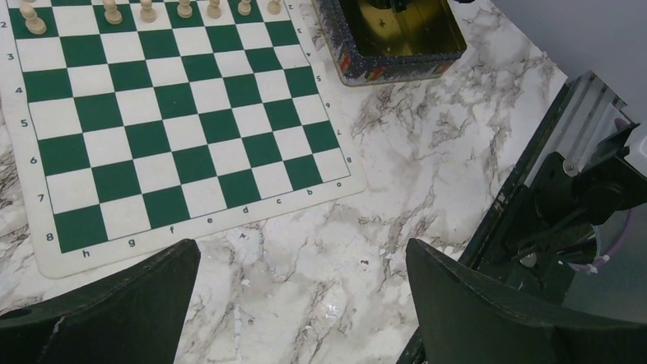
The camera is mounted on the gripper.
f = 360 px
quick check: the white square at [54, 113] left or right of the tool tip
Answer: Left for the white square at [54, 113].
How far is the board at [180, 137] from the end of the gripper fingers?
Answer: Close to 275 millimetres.
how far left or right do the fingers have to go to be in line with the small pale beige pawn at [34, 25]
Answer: Around 274 millimetres left.
